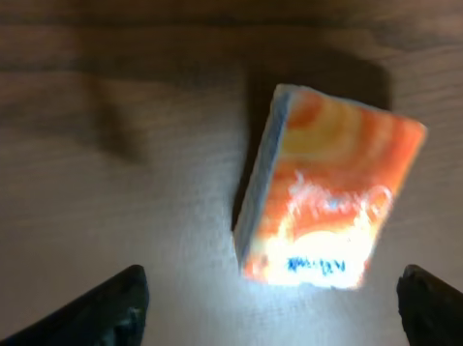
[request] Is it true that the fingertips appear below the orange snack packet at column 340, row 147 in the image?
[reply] Yes.
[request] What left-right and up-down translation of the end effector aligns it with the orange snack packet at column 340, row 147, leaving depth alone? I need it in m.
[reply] 0.023 meters to the right and 0.035 meters up, roughly.
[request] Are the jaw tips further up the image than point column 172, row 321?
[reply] Yes.
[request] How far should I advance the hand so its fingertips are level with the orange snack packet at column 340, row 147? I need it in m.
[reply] Still 0.023 meters.
